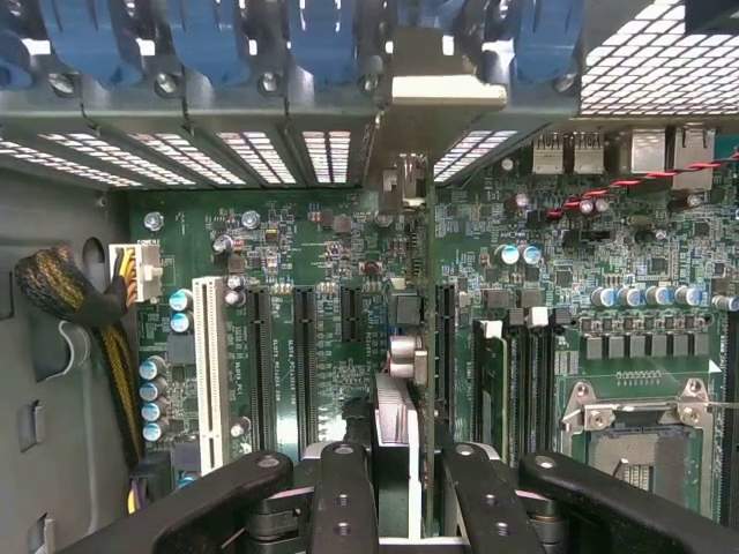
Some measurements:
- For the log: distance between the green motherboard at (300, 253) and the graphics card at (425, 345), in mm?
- Approximately 95 mm.
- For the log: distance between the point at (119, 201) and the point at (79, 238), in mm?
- Approximately 32 mm.
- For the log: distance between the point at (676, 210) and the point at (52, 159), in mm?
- Approximately 245 mm.
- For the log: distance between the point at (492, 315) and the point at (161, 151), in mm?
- Approximately 151 mm.
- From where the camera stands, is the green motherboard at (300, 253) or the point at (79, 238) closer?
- The point at (79, 238).
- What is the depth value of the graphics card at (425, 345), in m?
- Approximately 0.125 m.
